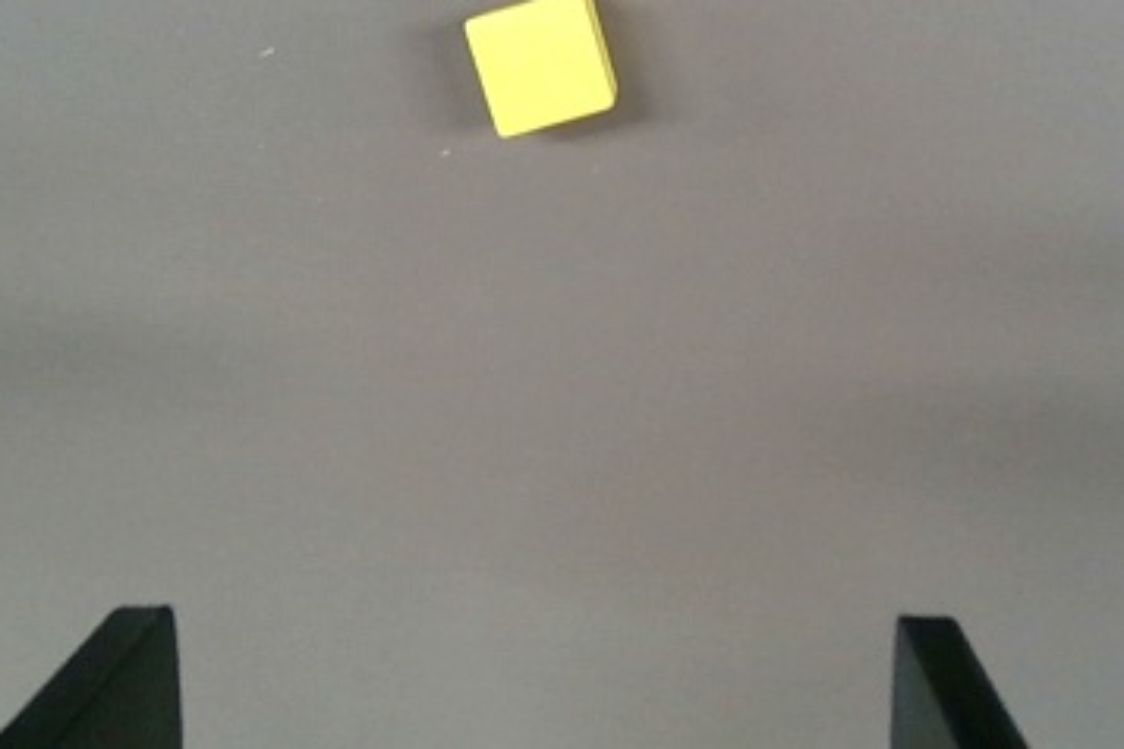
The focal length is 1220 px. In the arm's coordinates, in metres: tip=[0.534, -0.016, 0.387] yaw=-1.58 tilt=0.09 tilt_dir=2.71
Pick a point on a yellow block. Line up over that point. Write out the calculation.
Yellow block: pixel (539, 55)
Where the gripper would land: (627, 163)
Offset right in the image ≈ -0.032 m
Offset up in the image ≈ 0.053 m
Image right, in the arm's axes = (cos(yaw), sin(yaw)) = (cos(-1.58), sin(-1.58)) = (-0.009, -1.000)
Image up, in the arm's axes = (-sin(yaw), cos(yaw)) = (1.000, -0.009)
Move = offset right × image right + offset up × image up = -0.032 × (-0.009, -1.000) + 0.053 × (1.000, -0.009) = (0.053, 0.032) m
New position = tip + move = (0.534, -0.016) + (0.053, 0.032) = (0.587, 0.016) m
Length of the move = √(0.053² + 0.032²) = 0.062 m
Lined up before moving (within 0.02 m)? 0.062 ≥ 0.02, so no
